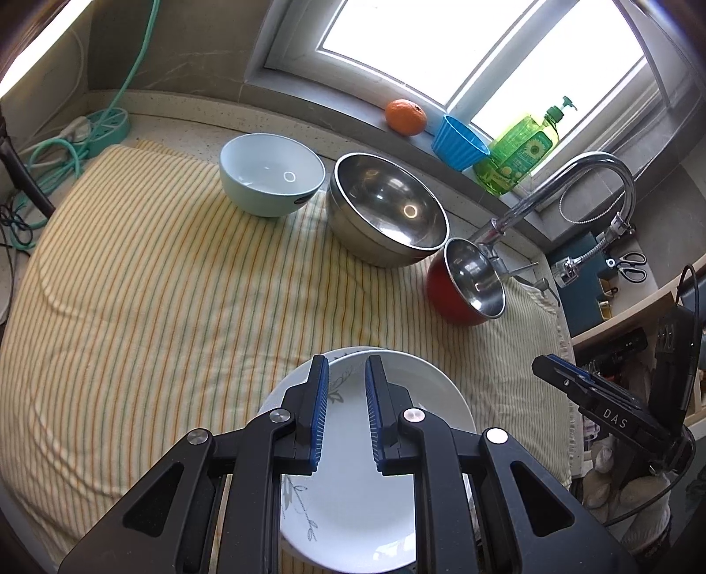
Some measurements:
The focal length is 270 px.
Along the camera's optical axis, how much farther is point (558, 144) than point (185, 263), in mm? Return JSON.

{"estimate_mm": 275}

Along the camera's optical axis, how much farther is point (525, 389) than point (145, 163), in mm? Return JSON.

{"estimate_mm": 111}

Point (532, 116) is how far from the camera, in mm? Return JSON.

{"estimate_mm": 348}

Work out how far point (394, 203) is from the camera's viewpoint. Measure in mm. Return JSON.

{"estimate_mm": 315}

